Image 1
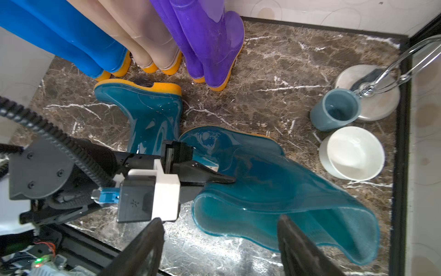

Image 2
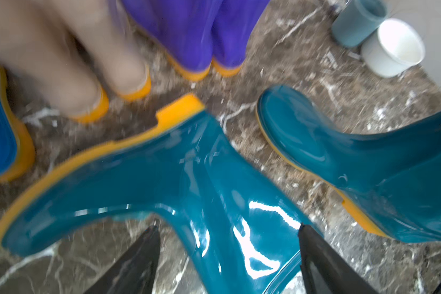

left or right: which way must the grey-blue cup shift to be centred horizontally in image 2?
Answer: left
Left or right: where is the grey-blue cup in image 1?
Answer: right
